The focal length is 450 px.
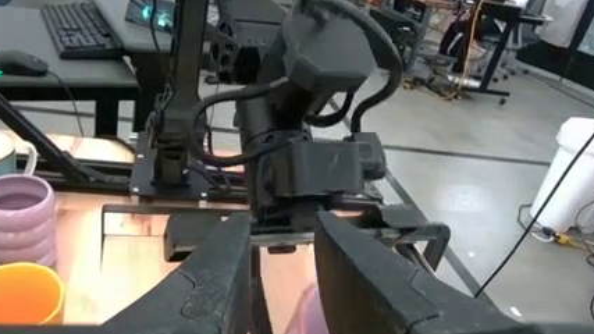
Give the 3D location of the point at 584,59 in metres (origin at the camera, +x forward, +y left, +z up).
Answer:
(5.367, -3.193, 1.214)

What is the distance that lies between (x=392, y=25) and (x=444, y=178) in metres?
2.59

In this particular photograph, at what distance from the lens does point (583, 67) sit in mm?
5391

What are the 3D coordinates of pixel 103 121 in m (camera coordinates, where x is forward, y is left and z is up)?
(1.000, 0.450, 0.105)

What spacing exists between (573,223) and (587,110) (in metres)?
3.17

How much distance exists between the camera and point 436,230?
0.75 meters

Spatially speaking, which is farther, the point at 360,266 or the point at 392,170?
the point at 392,170

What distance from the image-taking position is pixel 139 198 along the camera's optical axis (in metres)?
0.69

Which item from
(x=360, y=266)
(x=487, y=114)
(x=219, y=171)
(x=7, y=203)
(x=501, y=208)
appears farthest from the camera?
(x=487, y=114)

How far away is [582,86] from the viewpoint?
5.60 m

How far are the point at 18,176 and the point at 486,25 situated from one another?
474.6 cm

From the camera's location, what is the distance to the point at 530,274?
2.34m

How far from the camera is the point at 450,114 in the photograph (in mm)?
4221

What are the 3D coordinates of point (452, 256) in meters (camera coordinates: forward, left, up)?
(2.328, -0.755, -0.438)

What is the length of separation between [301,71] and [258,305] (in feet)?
0.50

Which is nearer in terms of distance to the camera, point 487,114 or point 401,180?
point 401,180

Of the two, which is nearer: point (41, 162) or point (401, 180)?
point (41, 162)

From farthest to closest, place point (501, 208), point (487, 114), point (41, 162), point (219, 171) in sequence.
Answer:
point (487, 114), point (501, 208), point (219, 171), point (41, 162)

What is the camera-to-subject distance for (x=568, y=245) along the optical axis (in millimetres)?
2664

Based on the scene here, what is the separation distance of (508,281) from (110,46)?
2.06m

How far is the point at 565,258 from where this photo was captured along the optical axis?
8.337ft

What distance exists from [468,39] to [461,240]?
8.786 feet

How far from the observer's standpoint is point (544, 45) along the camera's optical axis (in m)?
5.50
